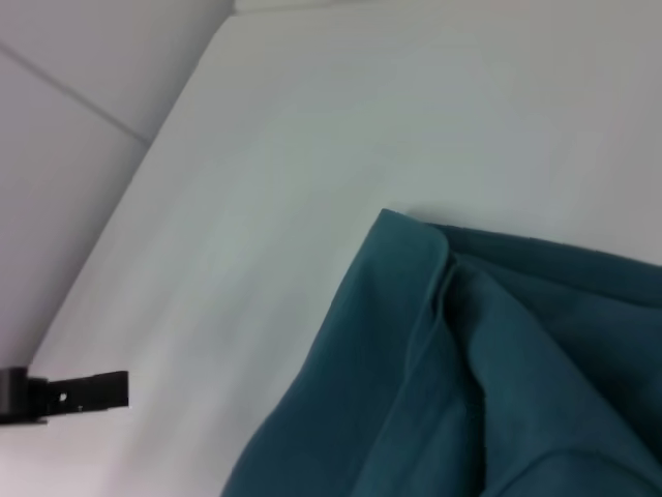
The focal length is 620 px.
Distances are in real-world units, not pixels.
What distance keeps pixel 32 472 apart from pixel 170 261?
0.23 m

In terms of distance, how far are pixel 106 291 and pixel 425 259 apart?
394 mm

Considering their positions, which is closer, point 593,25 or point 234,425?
point 593,25

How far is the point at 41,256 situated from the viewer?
27.71 inches

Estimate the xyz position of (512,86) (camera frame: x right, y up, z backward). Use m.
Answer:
(0.110, 0.103, -0.394)

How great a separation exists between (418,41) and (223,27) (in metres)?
0.32

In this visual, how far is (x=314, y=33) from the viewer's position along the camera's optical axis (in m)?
0.58

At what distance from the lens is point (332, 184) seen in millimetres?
469

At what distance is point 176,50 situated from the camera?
28.93 inches

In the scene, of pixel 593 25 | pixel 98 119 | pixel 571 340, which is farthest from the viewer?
pixel 98 119

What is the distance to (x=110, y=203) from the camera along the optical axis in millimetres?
733

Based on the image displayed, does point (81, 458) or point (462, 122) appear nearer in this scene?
point (462, 122)

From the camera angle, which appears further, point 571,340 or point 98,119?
point 98,119

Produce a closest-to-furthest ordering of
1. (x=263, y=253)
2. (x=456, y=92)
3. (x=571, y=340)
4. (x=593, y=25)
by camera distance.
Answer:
(x=571, y=340) < (x=593, y=25) < (x=456, y=92) < (x=263, y=253)

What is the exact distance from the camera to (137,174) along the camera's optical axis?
70.1 centimetres

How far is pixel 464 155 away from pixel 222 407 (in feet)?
0.79

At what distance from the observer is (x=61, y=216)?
2.315ft

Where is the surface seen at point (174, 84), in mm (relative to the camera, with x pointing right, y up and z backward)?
(-192, 197, -744)

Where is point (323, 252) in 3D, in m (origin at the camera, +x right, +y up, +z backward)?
(-0.010, -0.001, -0.445)

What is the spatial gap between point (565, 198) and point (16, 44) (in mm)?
561

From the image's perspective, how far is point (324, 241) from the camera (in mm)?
448

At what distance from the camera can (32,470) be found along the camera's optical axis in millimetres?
584

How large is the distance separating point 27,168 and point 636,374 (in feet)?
2.04
